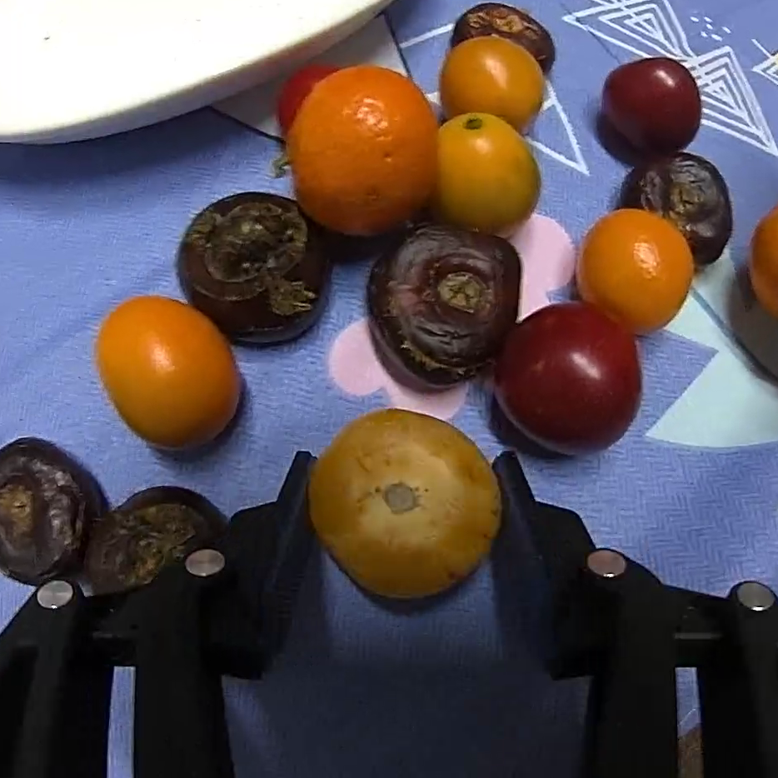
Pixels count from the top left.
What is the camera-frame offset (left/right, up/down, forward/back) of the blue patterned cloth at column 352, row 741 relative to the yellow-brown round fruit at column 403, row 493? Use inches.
0.5 in left, 3.0 in down, 0.3 in forward
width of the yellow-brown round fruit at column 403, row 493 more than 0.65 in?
Yes
